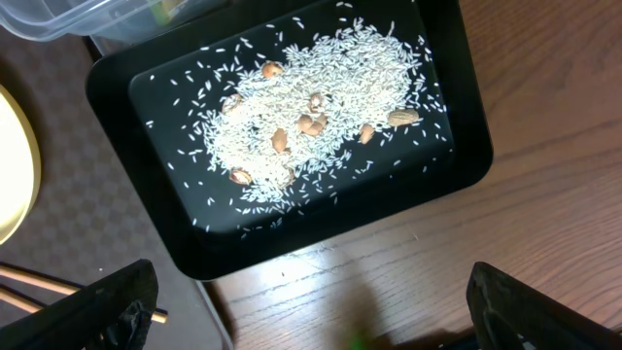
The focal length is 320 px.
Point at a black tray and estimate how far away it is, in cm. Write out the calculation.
Location: (130, 101)
Edge pixels: (130, 176), (469, 52)
Apparent span = sqrt((469 - 130)**2 + (176 - 52)**2) = 361 px
Real span ~ 27.6 cm
Depth = focal length * real span / apparent span = 320 * 27.6 / 361 = 24.5 cm
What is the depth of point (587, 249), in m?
0.320
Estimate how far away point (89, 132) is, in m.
0.268
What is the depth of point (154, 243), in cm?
29.2
